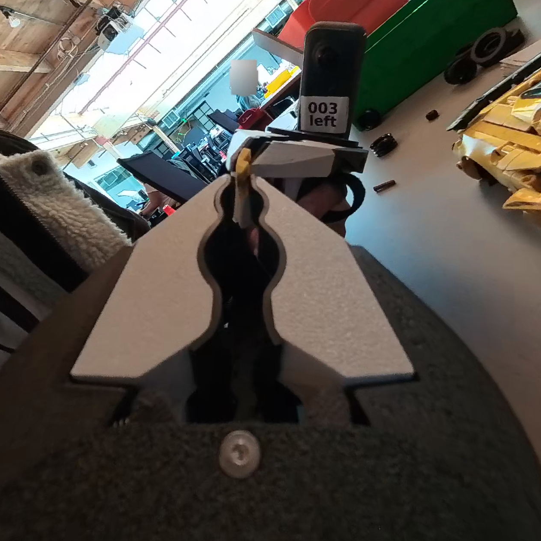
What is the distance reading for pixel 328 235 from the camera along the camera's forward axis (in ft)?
0.33

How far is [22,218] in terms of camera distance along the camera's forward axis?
0.869ft

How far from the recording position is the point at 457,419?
6.5cm

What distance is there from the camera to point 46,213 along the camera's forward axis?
0.27 meters

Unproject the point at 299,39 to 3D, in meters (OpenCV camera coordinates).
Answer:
(0.091, -0.762, 1.028)

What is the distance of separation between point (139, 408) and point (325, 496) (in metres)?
0.03

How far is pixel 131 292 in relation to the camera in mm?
80

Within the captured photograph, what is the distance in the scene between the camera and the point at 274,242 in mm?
99

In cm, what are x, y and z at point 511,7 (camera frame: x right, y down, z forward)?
(34.0, -37.8, 46.1)

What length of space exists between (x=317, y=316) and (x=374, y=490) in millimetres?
33

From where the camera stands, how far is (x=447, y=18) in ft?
1.54

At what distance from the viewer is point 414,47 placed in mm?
493

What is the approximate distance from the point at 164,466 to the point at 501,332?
18.5cm

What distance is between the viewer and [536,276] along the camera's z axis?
194 mm

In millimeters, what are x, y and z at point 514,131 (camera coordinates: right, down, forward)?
(144, -86, 206)
